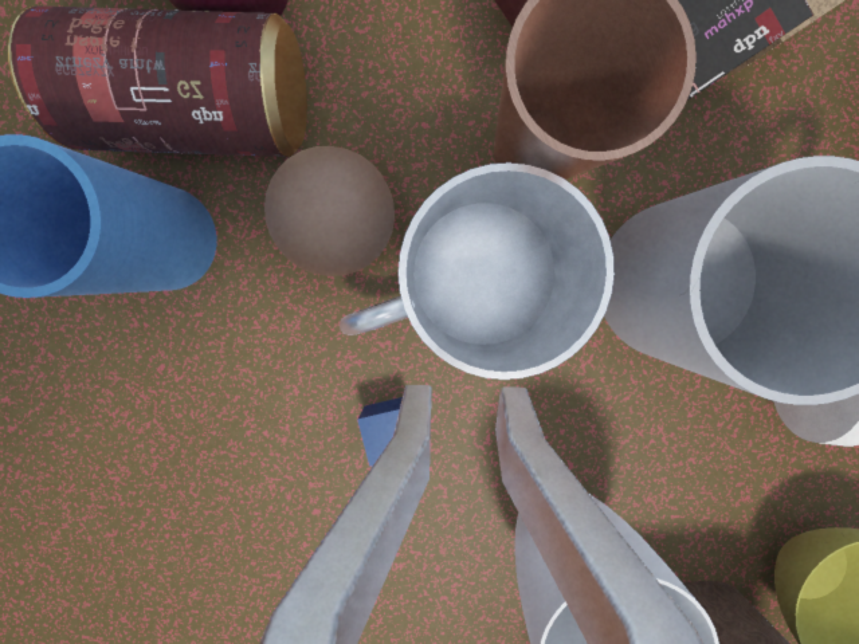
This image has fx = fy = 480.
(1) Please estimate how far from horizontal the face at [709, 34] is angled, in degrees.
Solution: 43 deg
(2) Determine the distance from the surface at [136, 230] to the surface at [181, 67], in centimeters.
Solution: 7.6 cm
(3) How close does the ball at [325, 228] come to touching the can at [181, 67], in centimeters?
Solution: 0.5 cm
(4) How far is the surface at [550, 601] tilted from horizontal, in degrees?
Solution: 90 deg
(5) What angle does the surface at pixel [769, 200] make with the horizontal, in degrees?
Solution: 90 deg
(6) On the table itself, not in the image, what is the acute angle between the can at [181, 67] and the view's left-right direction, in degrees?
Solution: 2 deg
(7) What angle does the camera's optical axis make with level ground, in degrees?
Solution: 85 deg
